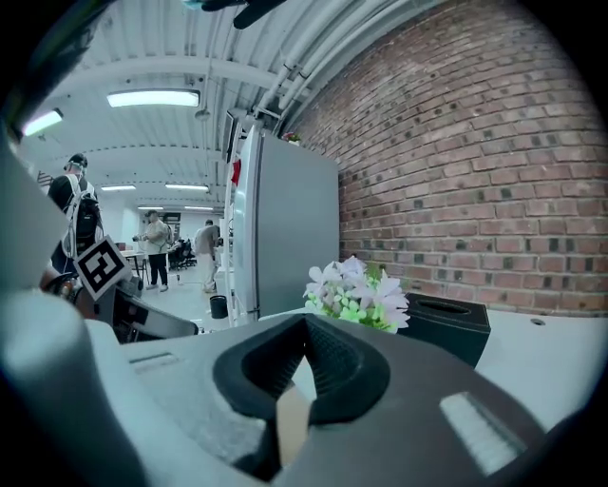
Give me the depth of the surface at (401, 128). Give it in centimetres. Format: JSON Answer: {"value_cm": 53.4}
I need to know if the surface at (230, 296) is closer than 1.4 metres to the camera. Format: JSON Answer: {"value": true}
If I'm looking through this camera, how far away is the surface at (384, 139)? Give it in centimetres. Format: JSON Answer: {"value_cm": 62.6}
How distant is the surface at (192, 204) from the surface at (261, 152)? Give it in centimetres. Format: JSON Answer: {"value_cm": 366.5}
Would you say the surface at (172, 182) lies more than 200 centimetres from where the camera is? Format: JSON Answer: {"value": true}
